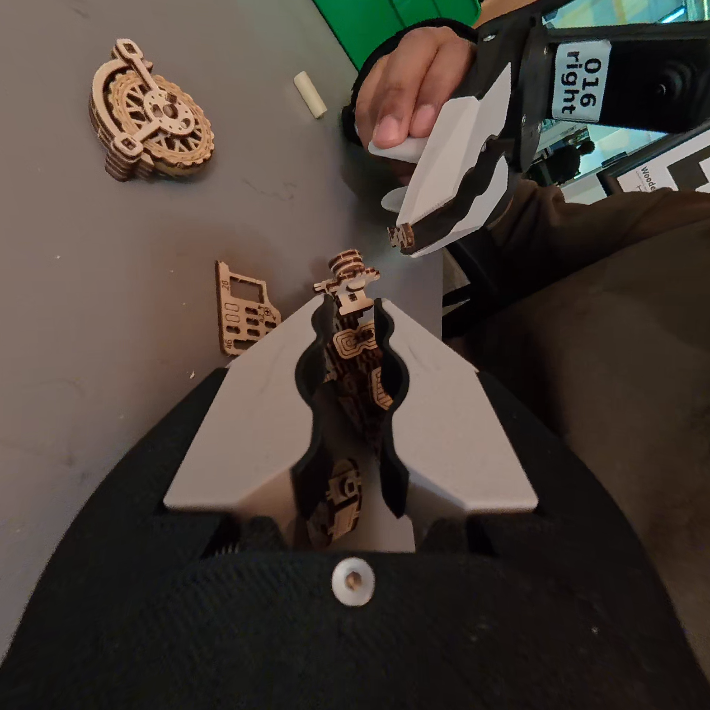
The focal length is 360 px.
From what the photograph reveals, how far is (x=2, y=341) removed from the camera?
8.9 cm

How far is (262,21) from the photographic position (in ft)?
0.690

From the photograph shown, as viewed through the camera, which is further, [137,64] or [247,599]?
[137,64]

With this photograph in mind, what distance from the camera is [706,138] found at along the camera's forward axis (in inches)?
22.33

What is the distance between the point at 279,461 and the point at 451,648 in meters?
0.040

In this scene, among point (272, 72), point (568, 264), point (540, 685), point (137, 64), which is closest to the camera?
point (540, 685)

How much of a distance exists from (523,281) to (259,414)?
39.4 cm

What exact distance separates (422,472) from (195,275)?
0.357 ft

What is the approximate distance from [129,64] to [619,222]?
0.391 meters

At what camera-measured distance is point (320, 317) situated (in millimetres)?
118

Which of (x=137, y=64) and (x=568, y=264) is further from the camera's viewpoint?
(x=568, y=264)

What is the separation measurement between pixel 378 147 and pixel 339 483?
0.511ft

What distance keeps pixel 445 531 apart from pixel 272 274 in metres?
0.133

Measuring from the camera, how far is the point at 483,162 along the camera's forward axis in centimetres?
18.6

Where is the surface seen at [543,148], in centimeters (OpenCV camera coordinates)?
(193.5, -214.8, 358.1)

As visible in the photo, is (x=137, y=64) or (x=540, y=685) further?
(x=137, y=64)

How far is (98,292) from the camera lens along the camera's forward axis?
107 mm

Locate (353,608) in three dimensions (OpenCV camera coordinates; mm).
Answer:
(0, 33, 50)

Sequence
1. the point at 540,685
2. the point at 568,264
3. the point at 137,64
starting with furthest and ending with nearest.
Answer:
the point at 568,264 > the point at 137,64 > the point at 540,685

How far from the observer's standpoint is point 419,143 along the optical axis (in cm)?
16.7

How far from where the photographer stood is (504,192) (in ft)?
0.682

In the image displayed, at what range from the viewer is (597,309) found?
28.5cm

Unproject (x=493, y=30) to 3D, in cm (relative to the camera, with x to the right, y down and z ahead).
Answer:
(6.3, -14.9, 15.6)
